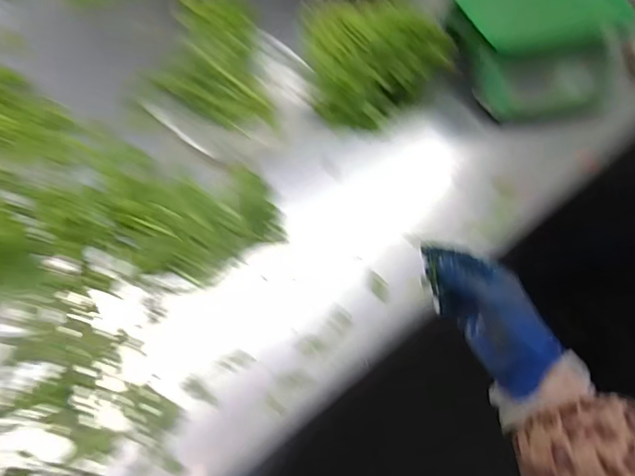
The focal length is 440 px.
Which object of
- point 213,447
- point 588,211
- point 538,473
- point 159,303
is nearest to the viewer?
point 538,473

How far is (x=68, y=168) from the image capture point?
618mm

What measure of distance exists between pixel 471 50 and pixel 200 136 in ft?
1.568

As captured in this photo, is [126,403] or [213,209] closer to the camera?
[126,403]

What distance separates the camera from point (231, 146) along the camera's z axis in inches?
26.90

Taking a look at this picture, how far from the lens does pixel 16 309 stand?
1.777 feet

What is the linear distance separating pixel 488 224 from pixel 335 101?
0.997 feet

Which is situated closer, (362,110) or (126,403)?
(126,403)

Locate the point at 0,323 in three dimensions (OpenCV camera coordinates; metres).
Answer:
(-0.388, 0.105, 0.531)

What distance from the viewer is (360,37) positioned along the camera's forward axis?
0.682 meters

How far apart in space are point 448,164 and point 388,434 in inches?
20.03

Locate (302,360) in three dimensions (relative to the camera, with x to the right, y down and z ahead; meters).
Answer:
(-0.019, 0.153, 0.547)

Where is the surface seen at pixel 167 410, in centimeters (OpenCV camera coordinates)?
(-17.2, 19.8, 50.2)

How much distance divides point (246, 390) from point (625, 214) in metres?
1.046

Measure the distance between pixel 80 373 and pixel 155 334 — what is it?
9.0 centimetres

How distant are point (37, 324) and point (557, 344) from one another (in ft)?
1.843

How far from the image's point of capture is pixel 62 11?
2.617 feet

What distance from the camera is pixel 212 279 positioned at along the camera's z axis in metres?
0.592

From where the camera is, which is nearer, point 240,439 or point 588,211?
point 240,439

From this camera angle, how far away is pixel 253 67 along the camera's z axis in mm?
746

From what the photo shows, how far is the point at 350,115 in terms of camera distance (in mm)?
703

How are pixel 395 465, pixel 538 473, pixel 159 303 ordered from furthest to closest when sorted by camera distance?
pixel 395 465
pixel 159 303
pixel 538 473

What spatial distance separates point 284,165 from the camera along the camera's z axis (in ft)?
2.242
